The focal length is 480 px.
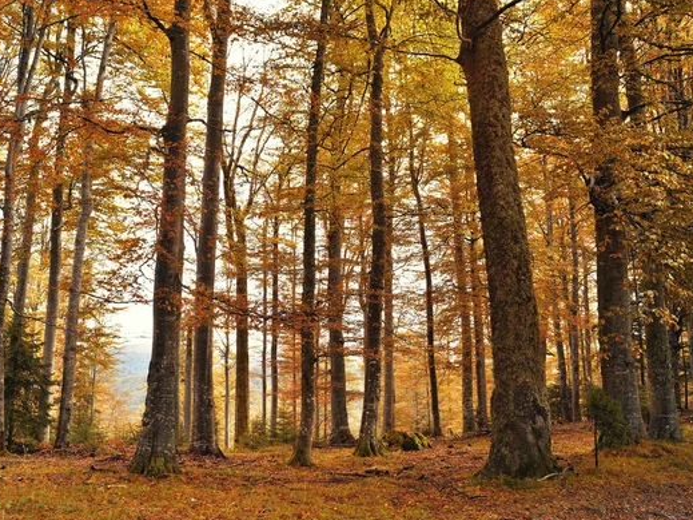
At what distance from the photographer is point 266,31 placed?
823 cm

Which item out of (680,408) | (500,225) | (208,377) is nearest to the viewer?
(500,225)

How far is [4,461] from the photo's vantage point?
9.19m

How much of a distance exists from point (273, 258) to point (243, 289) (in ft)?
5.51

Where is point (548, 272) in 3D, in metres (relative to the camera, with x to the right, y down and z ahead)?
(7.03, 0.42, 16.80)

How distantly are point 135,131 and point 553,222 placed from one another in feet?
62.3

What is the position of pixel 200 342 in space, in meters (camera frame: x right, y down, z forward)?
(-3.52, 2.00, 11.47)

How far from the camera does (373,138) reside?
12145mm

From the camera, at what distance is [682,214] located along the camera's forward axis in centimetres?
804

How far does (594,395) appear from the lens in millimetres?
8227

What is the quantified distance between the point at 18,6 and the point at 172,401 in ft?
43.5

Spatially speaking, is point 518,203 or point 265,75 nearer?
point 518,203

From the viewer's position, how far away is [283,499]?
636 centimetres

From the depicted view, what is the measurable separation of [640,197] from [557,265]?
8.65 m

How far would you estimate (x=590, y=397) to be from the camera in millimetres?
8328

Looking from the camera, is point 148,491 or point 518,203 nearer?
point 148,491

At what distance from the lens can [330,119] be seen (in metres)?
14.3

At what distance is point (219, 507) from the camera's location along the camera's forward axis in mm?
5772

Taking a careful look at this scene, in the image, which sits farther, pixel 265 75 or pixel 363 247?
pixel 363 247

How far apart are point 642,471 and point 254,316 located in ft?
22.4

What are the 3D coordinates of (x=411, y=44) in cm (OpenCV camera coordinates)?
(180, -592, 1322)

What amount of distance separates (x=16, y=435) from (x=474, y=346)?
47.8 ft

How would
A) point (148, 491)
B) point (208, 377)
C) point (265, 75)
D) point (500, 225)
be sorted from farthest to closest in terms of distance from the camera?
point (208, 377), point (265, 75), point (500, 225), point (148, 491)
